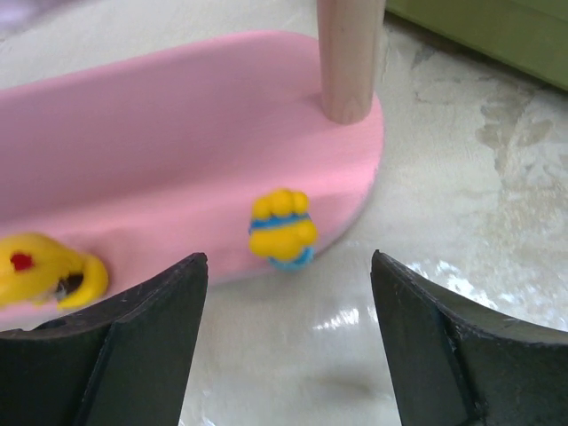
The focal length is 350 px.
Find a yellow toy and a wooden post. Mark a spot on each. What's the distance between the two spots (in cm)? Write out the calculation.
Yellow toy: pixel (282, 231), depth ≈ 14.0 cm
Wooden post: pixel (350, 24), depth ≈ 14.7 cm
Offset across the image ≈ 9.2 cm
Depth offset = 14.7 − 14.0 = 0.7 cm
Total distance = √(offset across the image² + depth offset²) = √(9.2² + 0.7²) = 9.2 cm
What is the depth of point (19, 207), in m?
0.218
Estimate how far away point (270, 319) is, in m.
0.202
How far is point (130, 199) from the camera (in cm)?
21.0
